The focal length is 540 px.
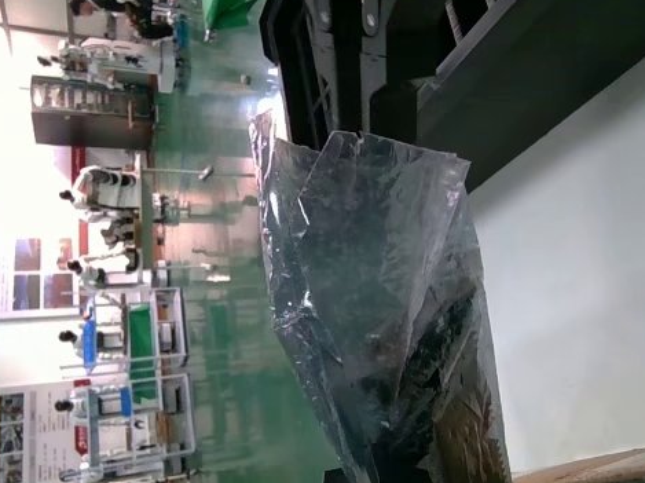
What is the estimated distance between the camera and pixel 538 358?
0.493 meters

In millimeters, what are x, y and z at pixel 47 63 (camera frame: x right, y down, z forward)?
(-3382, -2183, 6902)

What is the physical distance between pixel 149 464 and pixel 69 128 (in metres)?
4.326

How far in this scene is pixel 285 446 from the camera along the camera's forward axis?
136.59 inches

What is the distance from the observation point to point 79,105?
7038 mm

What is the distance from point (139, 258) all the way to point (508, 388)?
4532mm

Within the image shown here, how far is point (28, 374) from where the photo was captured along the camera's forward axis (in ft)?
21.269

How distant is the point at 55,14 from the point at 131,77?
1033mm

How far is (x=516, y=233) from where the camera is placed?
1.717 ft

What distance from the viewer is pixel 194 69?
606.3cm

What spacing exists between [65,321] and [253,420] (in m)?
3.805

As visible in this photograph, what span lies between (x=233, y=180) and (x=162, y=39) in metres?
2.470

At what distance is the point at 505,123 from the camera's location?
17.79 inches

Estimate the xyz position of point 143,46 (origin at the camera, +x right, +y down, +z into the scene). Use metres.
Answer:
(-1.975, -2.164, 6.179)

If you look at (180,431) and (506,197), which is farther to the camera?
(180,431)

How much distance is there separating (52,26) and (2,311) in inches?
136.82

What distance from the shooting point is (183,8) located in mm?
5866

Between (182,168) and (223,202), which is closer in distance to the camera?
(223,202)

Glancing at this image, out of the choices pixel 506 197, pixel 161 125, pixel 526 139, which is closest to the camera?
pixel 526 139

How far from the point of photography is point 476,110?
1.392 ft

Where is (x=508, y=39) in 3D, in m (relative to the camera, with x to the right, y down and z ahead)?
(0.119, -0.129, 0.343)

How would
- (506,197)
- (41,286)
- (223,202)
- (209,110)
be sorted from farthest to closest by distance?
(41,286) > (209,110) > (223,202) > (506,197)
